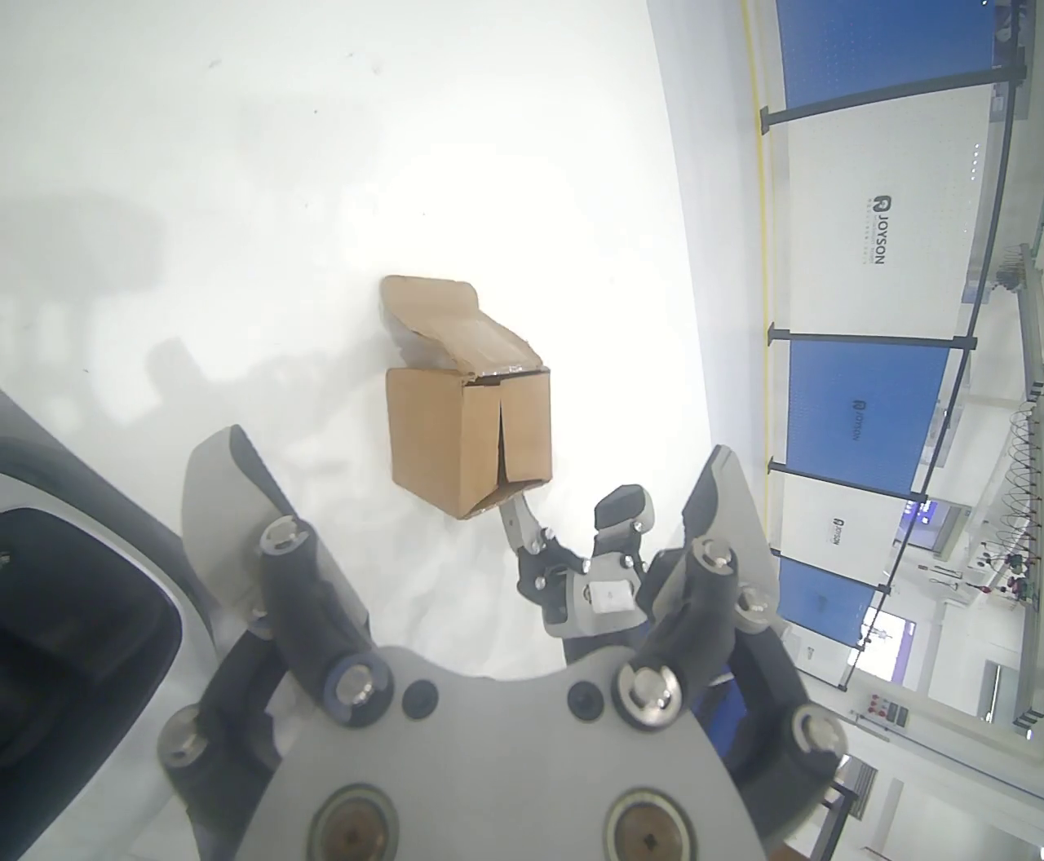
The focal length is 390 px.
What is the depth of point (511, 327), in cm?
33.4
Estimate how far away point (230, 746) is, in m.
0.066
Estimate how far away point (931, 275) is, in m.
2.046
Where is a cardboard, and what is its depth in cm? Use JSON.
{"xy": [469, 431], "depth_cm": 22.2}
